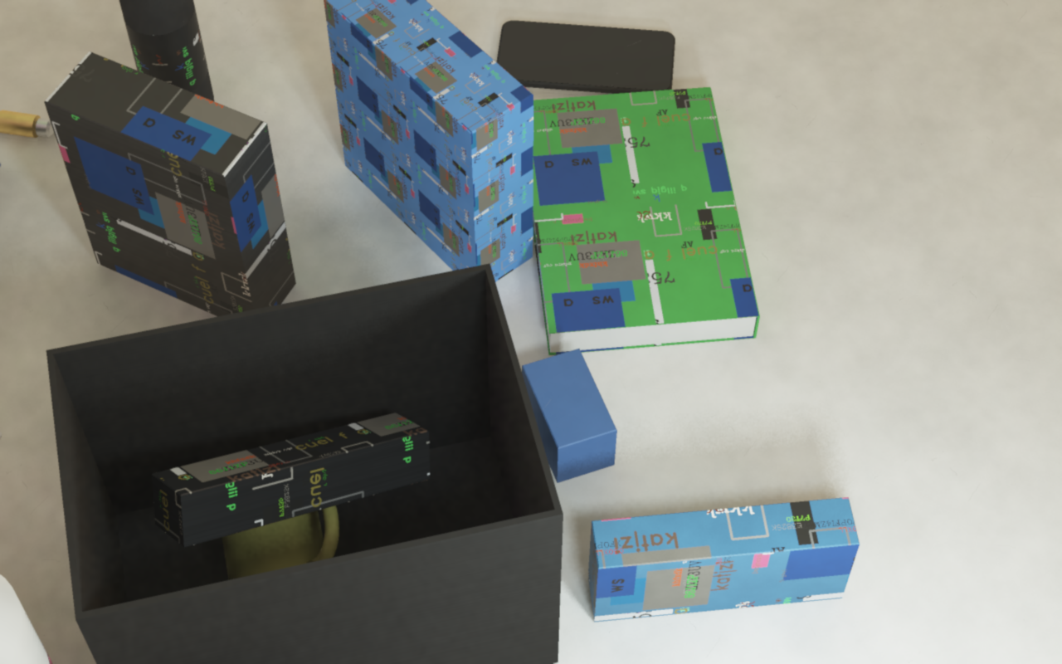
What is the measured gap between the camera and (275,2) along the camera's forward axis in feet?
5.428

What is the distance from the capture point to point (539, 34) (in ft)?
5.316

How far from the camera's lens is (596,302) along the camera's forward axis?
4.655ft

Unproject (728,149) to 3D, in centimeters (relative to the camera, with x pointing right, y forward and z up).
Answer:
(17.4, 155.2, 16.0)

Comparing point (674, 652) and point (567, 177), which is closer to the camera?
point (674, 652)

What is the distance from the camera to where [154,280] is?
145.3 cm

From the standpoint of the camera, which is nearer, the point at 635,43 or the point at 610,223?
the point at 610,223

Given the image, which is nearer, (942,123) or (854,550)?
(854,550)

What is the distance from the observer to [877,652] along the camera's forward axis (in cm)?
128.0

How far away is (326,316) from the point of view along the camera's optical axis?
120.2 centimetres

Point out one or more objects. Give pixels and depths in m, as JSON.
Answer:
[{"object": "book", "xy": [637, 223], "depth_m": 1.465}]

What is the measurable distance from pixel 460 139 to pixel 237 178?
16.6cm

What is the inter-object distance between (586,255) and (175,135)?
1.149 feet

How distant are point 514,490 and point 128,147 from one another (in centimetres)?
38.1

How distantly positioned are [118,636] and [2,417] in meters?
0.370

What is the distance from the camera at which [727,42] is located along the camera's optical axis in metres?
1.626

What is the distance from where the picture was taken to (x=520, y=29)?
1.624 m

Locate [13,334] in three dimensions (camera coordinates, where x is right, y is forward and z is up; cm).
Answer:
(-42.1, 143.9, -0.2)
